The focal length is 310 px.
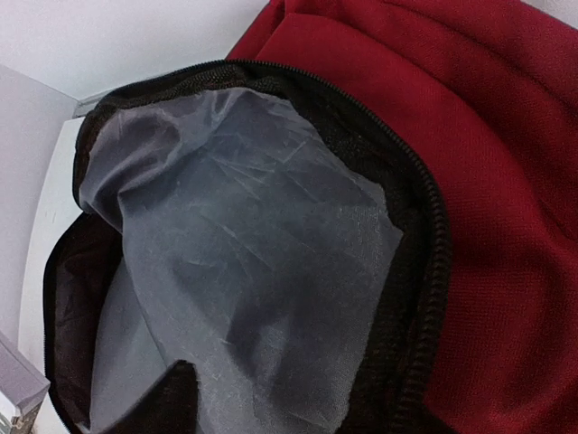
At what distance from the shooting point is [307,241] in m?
0.13

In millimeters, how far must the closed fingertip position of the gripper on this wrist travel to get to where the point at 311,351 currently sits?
23

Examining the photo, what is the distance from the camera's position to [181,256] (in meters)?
0.15

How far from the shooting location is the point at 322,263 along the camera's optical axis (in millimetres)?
126

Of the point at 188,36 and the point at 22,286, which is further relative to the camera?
the point at 22,286

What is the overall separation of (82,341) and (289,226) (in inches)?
8.96

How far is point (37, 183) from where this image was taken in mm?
537

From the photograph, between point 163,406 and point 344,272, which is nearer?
point 163,406

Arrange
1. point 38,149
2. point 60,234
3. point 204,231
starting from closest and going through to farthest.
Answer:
1. point 204,231
2. point 60,234
3. point 38,149

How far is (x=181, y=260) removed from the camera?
0.15m

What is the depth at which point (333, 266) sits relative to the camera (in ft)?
0.41

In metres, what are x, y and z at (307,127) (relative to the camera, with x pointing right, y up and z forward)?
(0.011, 0.041, 0.137)

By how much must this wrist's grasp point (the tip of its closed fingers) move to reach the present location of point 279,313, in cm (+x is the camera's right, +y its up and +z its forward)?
(-0.4, 1.1, 3.2)

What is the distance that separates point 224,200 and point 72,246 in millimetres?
179

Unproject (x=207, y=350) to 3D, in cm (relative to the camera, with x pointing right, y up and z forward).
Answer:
(-3.4, -5.9, 12.8)

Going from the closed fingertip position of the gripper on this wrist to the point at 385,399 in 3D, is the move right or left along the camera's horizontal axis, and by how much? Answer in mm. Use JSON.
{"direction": "right", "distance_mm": 25}

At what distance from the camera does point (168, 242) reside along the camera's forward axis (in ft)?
0.52

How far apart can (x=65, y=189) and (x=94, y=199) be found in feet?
1.20

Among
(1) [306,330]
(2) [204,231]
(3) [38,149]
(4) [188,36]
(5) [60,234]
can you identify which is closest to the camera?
(1) [306,330]

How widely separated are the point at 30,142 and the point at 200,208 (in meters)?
0.63

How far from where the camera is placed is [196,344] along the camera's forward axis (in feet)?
0.43

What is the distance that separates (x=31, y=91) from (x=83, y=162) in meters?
0.56

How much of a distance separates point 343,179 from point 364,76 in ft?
0.17

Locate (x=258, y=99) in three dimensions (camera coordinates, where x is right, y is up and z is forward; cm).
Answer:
(-1.1, 5.7, 14.2)

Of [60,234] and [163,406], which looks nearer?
[163,406]

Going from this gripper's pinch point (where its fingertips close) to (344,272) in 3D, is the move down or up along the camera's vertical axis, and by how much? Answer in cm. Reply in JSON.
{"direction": "up", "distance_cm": 2.9}

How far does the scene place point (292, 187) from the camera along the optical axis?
0.14 meters
